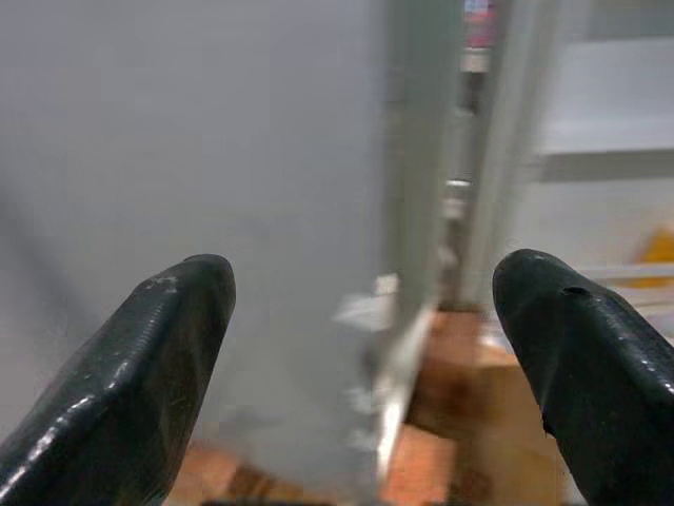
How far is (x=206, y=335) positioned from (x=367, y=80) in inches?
6.55

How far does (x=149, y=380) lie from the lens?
0.062 meters

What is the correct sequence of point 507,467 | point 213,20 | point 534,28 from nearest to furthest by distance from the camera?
point 213,20, point 534,28, point 507,467

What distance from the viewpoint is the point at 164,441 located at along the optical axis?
68 millimetres

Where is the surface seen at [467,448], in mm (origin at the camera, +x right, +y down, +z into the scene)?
(268, 406, 894)

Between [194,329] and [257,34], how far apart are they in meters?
0.183

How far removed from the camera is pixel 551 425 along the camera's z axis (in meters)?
0.076

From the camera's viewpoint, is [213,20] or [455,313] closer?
[213,20]

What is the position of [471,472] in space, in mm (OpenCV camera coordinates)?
(261, 431, 845)

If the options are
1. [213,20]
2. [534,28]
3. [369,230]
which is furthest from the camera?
[534,28]

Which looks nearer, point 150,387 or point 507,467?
point 150,387

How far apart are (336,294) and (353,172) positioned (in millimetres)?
105

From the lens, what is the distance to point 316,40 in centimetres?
20.5

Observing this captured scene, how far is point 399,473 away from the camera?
70.2cm

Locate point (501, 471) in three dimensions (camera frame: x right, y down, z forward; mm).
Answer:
(330, 440, 866)

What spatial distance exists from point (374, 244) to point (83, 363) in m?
0.225

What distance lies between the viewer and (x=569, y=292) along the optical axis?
0.076 meters

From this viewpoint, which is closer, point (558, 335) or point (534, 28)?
point (558, 335)

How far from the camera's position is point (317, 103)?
8.86 inches

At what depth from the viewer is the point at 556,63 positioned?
577 millimetres

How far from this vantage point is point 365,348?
34.8cm

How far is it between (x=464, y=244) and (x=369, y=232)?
2.048 feet

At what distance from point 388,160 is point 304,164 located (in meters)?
0.050
